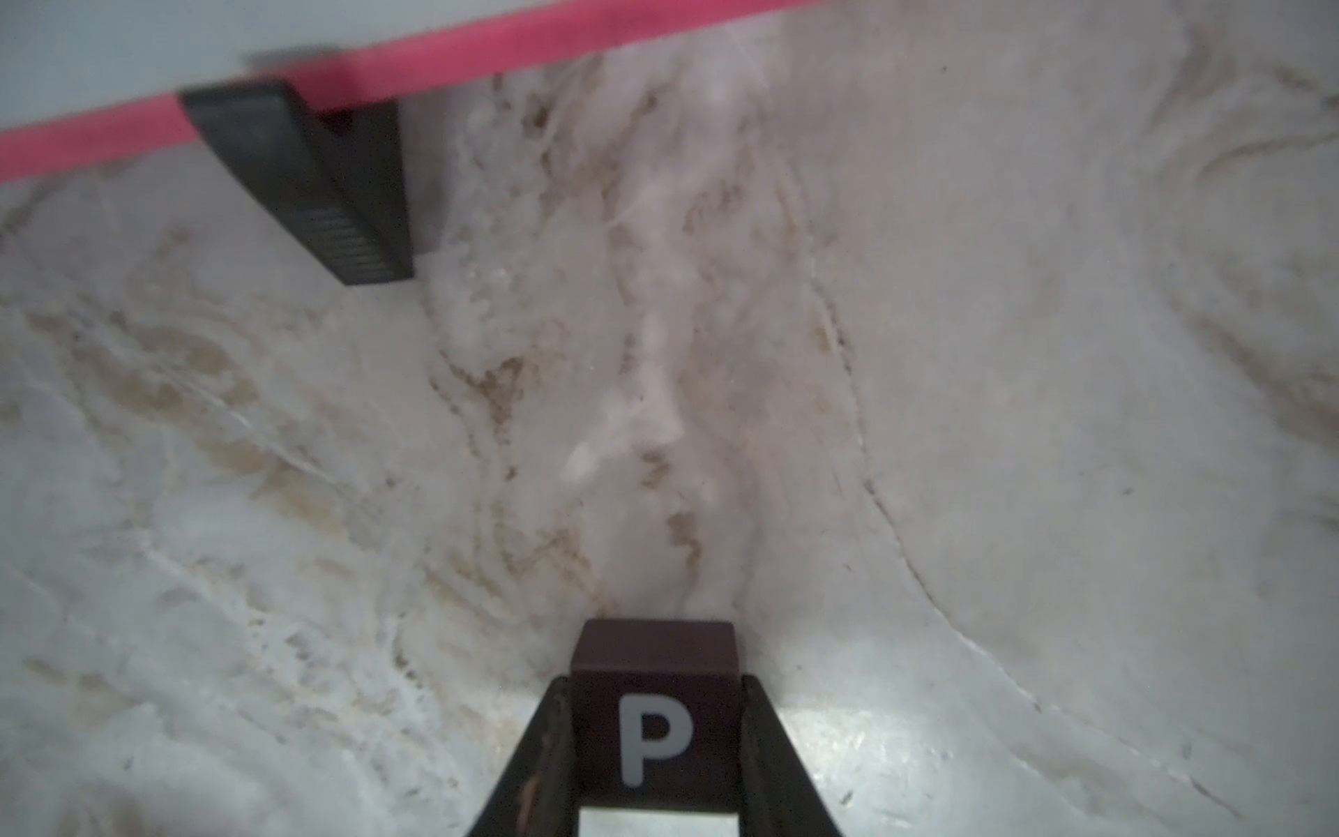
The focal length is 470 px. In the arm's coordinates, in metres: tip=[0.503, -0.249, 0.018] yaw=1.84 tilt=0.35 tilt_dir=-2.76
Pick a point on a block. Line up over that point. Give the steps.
Block: at (657, 687)
Going straight down, the gripper lands at: (661, 701)
Error right in the image ≈ 0.000 m
Error up in the image ≈ 0.010 m
Image right, in the arm's axes = (cos(yaw), sin(yaw)) = (cos(1.84), sin(1.84)) = (-0.266, 0.964)
Image up, in the arm's axes = (-sin(yaw), cos(yaw)) = (-0.964, -0.266)
Move = error right × image right + error up × image up = 0.000 × (-0.266, 0.964) + 0.010 × (-0.964, -0.266) = (-0.010, -0.003) m
New position = tip + move = (0.503, -0.249) + (-0.010, -0.003) = (0.493, -0.252) m
Length of the move = √((-0.010)² + (-0.003)²) = 0.010 m
Lined up to begin with (within 0.02 m)? 0.010 < 0.02, so yes
